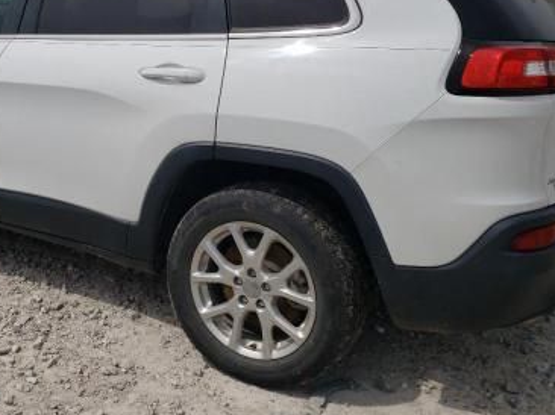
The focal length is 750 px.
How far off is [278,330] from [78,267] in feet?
4.66

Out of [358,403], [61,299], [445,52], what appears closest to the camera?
[445,52]

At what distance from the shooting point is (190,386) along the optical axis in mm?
2971

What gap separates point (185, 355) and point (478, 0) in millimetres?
1810

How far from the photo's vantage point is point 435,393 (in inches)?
120

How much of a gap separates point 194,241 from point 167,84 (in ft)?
2.05

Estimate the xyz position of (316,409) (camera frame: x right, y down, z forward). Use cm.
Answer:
(14, 75, 288)

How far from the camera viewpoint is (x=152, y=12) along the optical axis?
2.96m

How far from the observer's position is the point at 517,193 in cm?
249

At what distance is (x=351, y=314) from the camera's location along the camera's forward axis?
2.74 metres

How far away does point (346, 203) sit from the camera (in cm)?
264

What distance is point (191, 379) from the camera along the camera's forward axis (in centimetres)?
302

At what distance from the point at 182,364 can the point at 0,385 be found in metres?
0.73

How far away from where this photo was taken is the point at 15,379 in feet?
9.59

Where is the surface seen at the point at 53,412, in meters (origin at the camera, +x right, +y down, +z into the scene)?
(-0.83, 0.76, 2.75)

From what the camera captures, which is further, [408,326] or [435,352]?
[435,352]

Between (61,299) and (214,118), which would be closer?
(214,118)

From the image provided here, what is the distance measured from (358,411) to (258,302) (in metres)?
0.54

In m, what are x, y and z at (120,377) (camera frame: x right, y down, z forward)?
(-0.63, 0.68, 2.99)

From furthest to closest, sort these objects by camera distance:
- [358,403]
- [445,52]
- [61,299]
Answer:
[61,299] → [358,403] → [445,52]

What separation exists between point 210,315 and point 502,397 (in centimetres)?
116

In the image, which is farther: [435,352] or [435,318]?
[435,352]

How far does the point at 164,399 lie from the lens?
2882mm
